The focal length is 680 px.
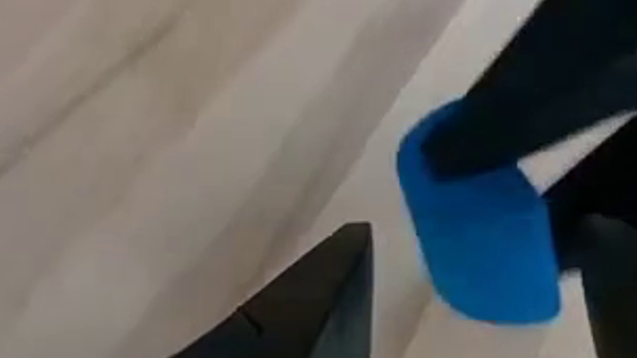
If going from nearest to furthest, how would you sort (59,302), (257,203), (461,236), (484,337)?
1. (461,236)
2. (59,302)
3. (257,203)
4. (484,337)

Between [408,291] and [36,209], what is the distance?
111 mm

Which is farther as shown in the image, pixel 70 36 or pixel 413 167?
pixel 70 36

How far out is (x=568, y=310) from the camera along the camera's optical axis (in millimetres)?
252

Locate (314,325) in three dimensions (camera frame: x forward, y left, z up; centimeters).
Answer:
(7.2, 0.0, -1.5)

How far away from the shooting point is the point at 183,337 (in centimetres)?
18.3

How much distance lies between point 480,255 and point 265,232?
90 millimetres

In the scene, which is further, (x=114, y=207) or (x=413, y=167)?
(x=114, y=207)

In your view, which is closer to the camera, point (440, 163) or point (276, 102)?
point (440, 163)

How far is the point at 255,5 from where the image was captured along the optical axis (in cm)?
22.2

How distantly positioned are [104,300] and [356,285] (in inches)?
4.17

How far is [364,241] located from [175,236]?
0.101m

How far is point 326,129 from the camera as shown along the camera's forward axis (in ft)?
0.729

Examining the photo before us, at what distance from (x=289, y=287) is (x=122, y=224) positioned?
111 millimetres

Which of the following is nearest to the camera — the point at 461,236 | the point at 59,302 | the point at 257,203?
the point at 461,236

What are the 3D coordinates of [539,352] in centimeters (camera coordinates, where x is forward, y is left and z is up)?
(24.0, -7.9, -6.2)

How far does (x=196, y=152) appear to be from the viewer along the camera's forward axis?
0.652ft

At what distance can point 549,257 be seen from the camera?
0.408 feet

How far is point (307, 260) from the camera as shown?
9.1 cm

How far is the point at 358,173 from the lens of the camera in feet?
0.733

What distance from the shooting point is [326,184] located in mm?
217

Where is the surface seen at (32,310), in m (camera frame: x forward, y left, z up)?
(0.169, 0.065, -0.030)
